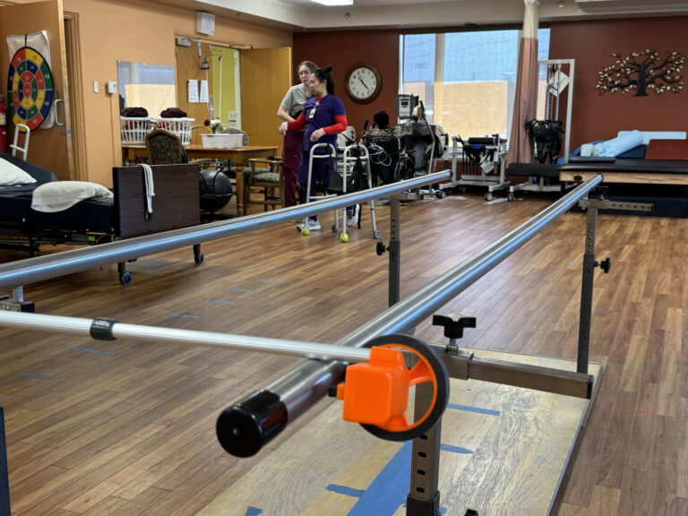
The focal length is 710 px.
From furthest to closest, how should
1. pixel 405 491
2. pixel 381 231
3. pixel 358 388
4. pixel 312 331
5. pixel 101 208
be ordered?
pixel 381 231
pixel 101 208
pixel 312 331
pixel 405 491
pixel 358 388

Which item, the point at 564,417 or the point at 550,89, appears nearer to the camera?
the point at 564,417

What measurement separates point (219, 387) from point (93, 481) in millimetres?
772

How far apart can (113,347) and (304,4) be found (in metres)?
8.44

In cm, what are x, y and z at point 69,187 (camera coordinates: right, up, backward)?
(-173, 44, -446)

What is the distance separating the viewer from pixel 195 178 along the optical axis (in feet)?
16.5

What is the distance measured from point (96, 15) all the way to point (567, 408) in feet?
22.7

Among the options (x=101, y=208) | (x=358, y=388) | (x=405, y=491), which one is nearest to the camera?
(x=358, y=388)

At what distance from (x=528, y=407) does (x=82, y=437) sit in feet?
5.01

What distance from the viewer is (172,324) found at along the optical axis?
354 cm

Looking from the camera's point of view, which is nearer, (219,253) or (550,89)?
(219,253)

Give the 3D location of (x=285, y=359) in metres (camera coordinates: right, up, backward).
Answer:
(-0.26, -0.45, -3.12)

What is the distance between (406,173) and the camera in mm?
8188

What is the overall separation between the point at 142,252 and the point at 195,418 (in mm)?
1315

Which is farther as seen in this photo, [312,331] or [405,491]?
[312,331]

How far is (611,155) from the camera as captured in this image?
9070 millimetres

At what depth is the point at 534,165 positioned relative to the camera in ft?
29.7

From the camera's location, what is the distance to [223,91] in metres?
10.2

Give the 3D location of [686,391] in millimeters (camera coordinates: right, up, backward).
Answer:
(1328, -519, -2736)

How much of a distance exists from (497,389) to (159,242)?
69.2 inches

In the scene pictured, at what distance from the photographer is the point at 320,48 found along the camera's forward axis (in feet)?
37.5

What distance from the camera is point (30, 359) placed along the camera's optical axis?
3.01 m

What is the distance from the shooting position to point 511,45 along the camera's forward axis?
10328 millimetres
